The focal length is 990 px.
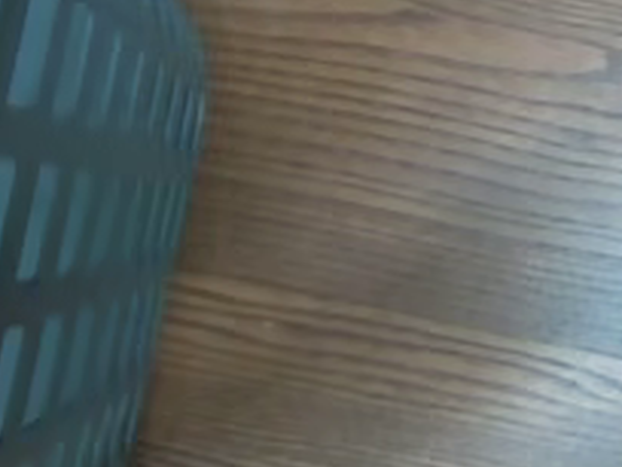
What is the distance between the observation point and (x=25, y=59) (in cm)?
20.3

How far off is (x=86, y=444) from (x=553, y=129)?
0.208m

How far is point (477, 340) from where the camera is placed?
39.9 cm

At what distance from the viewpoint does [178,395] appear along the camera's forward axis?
421 mm

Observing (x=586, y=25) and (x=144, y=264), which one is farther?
(x=586, y=25)

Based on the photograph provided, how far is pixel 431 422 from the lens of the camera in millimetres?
403

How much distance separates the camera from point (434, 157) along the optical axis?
402mm

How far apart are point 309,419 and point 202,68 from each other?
0.144 metres

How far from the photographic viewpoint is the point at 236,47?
1.369ft

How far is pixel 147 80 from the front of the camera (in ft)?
0.994

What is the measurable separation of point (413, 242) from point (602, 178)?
81 mm

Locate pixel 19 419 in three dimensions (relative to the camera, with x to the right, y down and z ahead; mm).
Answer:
(-64, 43, 247)

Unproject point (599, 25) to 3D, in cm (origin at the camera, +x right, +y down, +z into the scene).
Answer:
(11.7, -8.5, 39.0)

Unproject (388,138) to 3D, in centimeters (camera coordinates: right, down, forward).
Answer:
(3.3, -3.8, 40.6)

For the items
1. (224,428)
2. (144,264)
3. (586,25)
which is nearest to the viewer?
(144,264)

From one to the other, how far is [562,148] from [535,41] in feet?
0.148

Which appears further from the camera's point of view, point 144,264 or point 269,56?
point 269,56

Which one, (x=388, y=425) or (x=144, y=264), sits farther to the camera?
(x=388, y=425)

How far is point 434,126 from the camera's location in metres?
0.402

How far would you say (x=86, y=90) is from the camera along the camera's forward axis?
243 mm

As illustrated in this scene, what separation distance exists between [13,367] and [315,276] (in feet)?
0.622

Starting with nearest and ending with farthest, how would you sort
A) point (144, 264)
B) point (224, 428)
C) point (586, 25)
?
point (144, 264) → point (586, 25) → point (224, 428)

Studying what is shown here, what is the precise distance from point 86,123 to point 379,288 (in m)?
0.183
